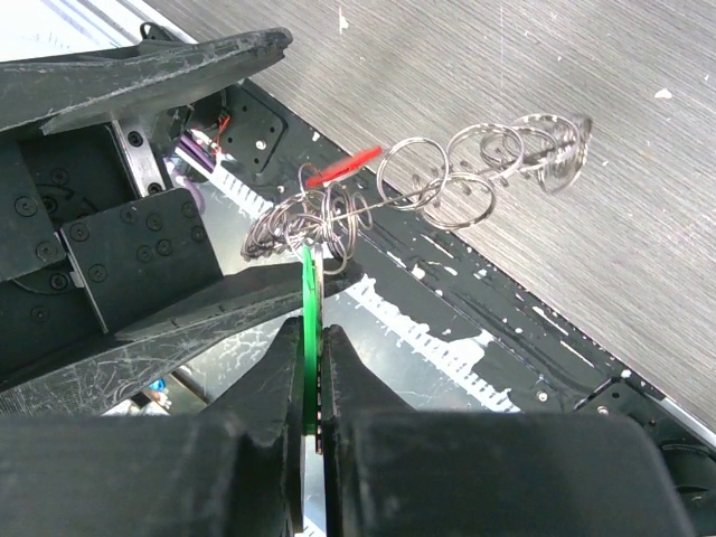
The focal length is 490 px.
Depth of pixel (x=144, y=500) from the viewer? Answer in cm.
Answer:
2.9cm
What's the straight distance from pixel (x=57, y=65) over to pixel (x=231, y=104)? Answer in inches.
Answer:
17.2in
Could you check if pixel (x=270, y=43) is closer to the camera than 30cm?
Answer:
yes
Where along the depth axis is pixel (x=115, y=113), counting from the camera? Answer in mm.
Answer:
132mm
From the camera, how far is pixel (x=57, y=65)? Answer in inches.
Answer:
4.6in
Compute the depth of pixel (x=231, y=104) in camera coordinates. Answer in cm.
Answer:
52.8cm
